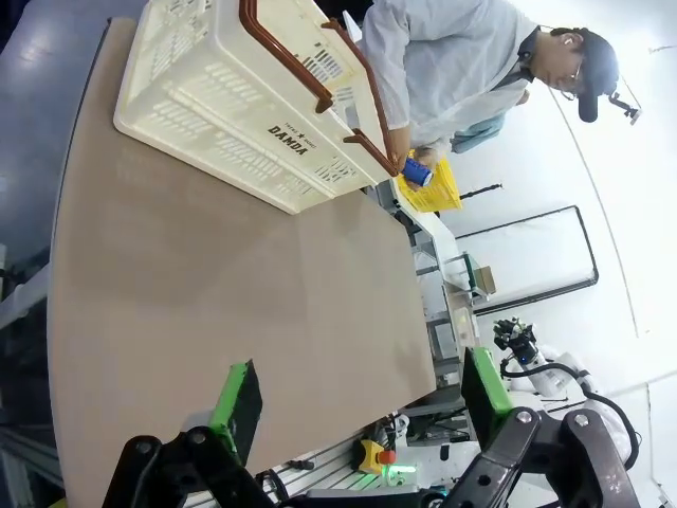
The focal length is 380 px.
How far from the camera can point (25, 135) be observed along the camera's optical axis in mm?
1013

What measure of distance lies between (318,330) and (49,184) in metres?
1.18

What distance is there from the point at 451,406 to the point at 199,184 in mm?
2611

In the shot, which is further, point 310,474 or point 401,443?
point 401,443

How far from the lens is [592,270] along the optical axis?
3.12 metres

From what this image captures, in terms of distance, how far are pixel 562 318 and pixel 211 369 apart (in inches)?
144.62

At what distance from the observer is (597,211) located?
3.11 m

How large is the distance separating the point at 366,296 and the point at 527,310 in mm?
3143

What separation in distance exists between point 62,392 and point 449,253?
10.223 ft

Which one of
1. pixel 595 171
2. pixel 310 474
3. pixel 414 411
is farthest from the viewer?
pixel 595 171

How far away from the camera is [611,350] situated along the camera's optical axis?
2952 millimetres

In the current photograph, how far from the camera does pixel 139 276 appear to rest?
1.199 feet

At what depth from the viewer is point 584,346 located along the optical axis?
3.11 meters

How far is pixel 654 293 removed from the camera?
9.032 ft

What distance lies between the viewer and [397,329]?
1.02 m

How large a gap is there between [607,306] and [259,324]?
3.65 meters

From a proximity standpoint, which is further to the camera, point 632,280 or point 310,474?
point 632,280

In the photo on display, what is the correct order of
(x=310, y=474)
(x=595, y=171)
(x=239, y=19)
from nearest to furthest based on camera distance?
1. (x=239, y=19)
2. (x=310, y=474)
3. (x=595, y=171)

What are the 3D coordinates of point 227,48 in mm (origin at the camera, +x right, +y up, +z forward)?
(-102, 192, 300)

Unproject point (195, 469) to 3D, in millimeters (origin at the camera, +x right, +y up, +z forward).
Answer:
(-41, -59, 92)

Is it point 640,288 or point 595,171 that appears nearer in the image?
point 640,288

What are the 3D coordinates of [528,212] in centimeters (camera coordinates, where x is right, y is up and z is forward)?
(186.9, 47.9, 348.4)

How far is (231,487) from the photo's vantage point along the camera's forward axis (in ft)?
0.27
